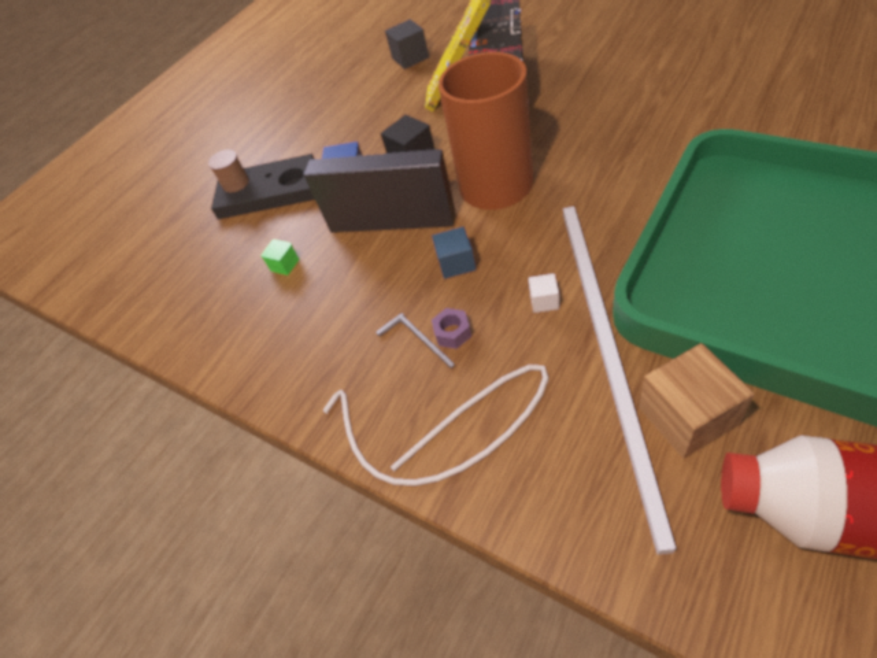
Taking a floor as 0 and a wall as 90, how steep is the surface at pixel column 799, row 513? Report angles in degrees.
59°.
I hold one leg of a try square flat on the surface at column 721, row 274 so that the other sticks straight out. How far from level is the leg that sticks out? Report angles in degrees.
90°.
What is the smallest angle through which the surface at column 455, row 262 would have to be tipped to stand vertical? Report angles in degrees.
0°.
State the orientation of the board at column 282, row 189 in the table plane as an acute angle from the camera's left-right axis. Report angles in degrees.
5°.
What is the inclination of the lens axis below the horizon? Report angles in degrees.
52°.
